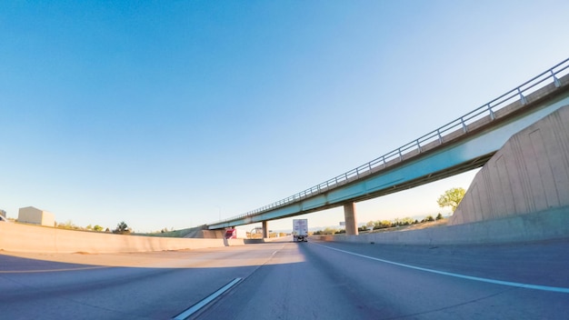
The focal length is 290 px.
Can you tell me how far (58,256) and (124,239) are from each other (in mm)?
6948

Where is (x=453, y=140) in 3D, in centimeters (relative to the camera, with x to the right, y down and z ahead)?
(1349, -156, 2298)

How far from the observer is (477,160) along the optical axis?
22.9 m

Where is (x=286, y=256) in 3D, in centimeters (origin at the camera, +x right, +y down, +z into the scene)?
(14, 578, 1716)

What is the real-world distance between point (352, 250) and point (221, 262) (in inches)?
447

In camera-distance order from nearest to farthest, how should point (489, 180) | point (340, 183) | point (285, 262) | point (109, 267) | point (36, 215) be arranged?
point (109, 267)
point (285, 262)
point (489, 180)
point (340, 183)
point (36, 215)

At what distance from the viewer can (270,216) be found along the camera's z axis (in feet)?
236

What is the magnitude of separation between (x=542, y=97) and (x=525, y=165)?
19.4 ft

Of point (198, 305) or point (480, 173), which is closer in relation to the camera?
point (198, 305)

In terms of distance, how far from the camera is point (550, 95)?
16.7 m

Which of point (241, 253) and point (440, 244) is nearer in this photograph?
point (440, 244)

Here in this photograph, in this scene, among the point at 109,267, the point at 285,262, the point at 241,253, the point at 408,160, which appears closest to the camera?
the point at 109,267

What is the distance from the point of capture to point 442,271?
24.9ft

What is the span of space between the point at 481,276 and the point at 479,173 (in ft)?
47.2

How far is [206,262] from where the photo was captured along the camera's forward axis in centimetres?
1382

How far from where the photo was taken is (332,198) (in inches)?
1783

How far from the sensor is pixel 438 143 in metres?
24.3

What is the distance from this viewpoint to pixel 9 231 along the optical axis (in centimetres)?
1159

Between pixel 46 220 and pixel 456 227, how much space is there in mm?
73252

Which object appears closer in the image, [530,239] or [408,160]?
[530,239]

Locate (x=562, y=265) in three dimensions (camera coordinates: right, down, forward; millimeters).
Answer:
(6131, 2338, 6344)

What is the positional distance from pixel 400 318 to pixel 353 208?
43.5 m

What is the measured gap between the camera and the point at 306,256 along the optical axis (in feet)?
55.0
